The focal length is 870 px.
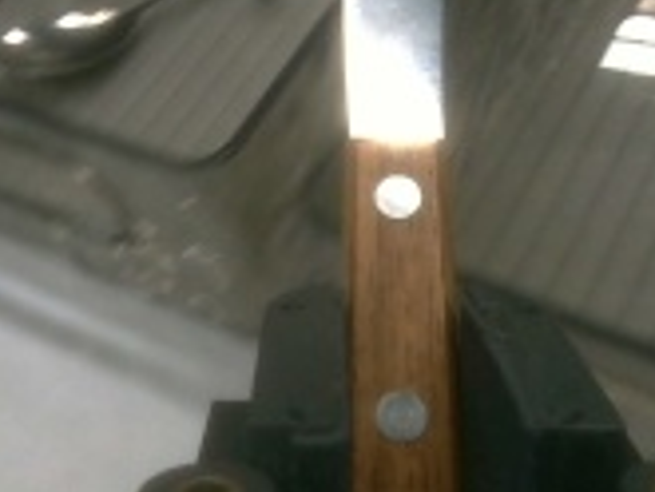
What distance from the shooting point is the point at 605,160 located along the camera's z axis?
0.866 feet

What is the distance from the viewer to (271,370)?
0.083m

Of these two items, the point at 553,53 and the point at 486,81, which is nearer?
the point at 486,81

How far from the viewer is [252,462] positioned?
0.243 ft

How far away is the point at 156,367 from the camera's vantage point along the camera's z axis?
0.788 ft

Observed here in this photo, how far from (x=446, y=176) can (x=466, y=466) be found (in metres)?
0.034

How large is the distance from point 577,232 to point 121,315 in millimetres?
134

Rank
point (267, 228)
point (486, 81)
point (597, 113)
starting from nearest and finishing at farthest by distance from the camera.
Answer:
point (267, 228)
point (486, 81)
point (597, 113)

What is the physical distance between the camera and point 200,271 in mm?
219

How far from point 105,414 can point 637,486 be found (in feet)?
0.614

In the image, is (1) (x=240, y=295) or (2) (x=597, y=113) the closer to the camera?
(1) (x=240, y=295)

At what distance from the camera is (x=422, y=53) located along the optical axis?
0.109 m

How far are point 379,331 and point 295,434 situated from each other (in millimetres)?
22

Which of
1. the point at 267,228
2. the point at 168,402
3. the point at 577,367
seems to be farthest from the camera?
the point at 168,402

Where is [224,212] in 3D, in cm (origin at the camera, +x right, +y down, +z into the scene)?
(-2.3, -0.7, 19.2)

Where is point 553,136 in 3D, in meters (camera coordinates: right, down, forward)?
(0.070, -0.034, 0.270)

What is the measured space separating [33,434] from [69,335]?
0.031m

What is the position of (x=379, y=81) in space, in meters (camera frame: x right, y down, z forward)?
(0.006, -0.020, 0.108)

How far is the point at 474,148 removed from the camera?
0.268 metres

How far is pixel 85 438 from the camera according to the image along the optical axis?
0.752 feet

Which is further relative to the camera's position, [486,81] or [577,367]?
[486,81]

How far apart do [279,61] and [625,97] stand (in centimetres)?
11.6

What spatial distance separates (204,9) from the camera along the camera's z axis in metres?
0.327
